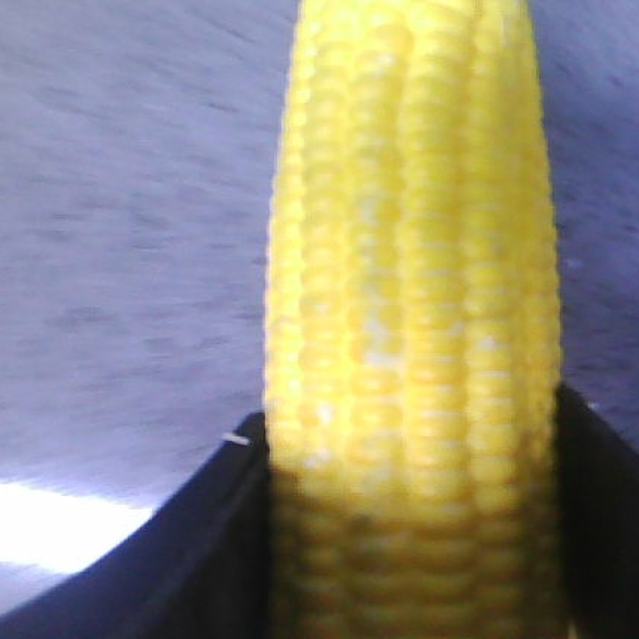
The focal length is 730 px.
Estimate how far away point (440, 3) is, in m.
0.10
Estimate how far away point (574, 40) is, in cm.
20.6
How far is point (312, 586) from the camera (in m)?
0.09
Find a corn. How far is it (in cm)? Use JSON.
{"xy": [413, 304], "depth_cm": 9.4}
